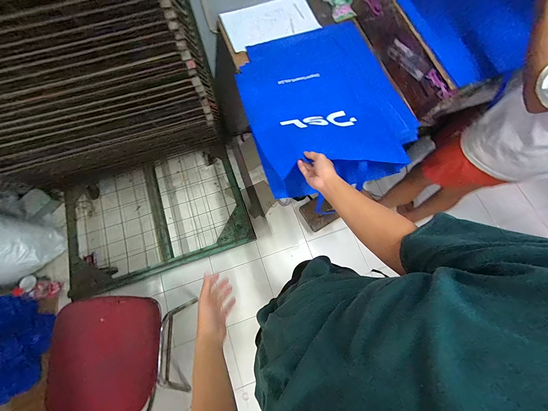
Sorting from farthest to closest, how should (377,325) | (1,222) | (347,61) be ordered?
(1,222), (347,61), (377,325)

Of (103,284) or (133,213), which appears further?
(133,213)

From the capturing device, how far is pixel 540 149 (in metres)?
0.65

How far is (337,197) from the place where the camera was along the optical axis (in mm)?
494

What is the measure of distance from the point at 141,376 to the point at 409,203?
5.447 feet

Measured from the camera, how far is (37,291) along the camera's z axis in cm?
117.5

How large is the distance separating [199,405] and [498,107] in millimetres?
1048

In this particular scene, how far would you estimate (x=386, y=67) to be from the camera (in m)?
0.87

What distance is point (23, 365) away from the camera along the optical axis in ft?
3.79

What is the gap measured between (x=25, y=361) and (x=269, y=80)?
1.78 m

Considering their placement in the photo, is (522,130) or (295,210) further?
(295,210)

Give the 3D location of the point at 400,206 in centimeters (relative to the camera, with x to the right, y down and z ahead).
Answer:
(82.8, 0.5, 151.4)

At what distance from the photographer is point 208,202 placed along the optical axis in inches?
59.48

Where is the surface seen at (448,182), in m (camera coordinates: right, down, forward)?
(0.780, -0.101, 1.028)

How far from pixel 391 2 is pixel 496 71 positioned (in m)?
0.40

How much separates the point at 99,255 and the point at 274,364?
58.72 inches

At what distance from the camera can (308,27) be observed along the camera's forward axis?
92.9cm

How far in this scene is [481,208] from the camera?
154.5 centimetres

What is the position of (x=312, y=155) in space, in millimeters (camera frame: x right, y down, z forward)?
(96, -122, 569)

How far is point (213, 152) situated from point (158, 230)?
590 millimetres

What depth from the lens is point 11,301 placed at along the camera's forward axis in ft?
3.76

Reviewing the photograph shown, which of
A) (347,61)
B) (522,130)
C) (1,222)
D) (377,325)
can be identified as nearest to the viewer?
(377,325)

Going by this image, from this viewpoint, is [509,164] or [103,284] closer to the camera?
[509,164]
